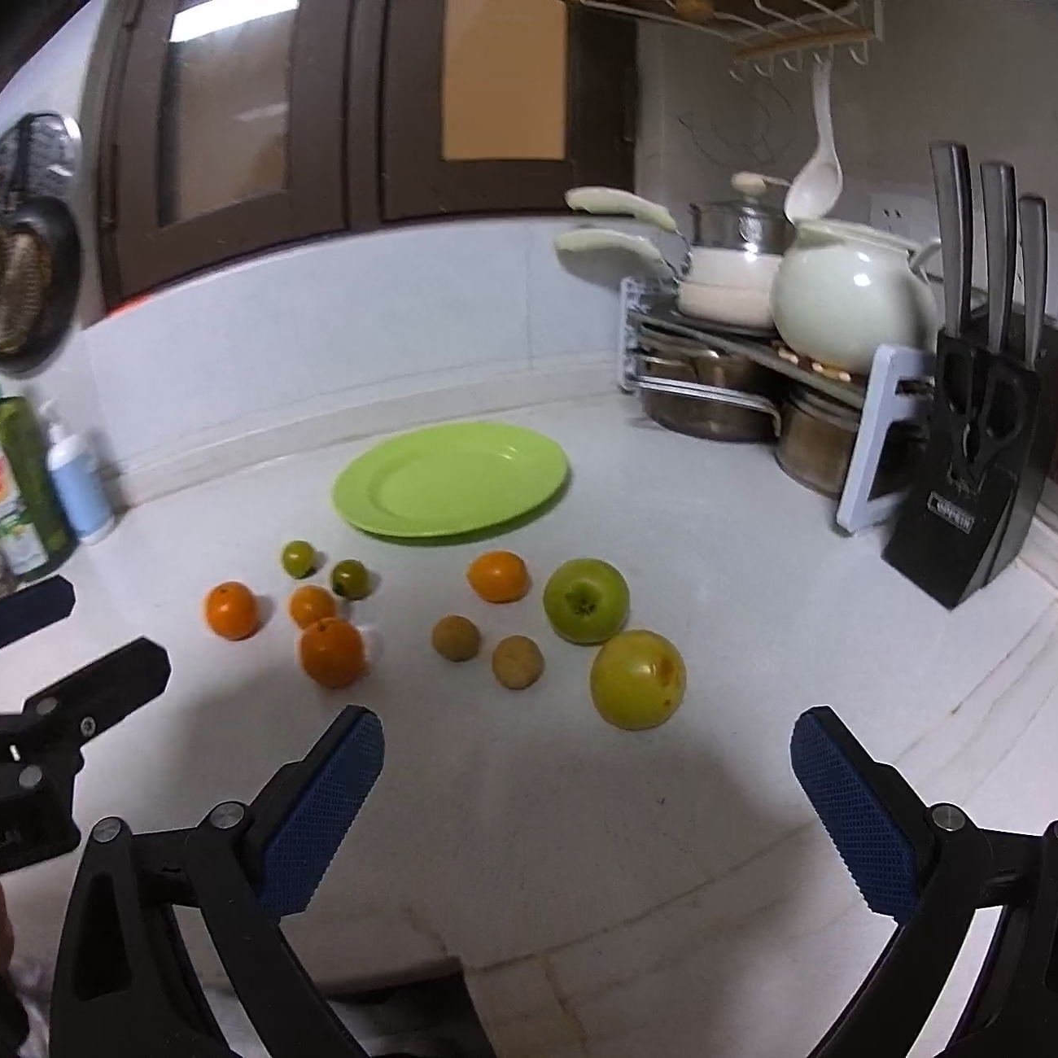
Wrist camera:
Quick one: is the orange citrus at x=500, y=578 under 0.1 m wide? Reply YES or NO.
YES

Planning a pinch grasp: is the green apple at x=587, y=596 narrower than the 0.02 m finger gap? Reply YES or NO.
NO

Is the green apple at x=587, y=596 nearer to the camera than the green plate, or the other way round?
the green apple

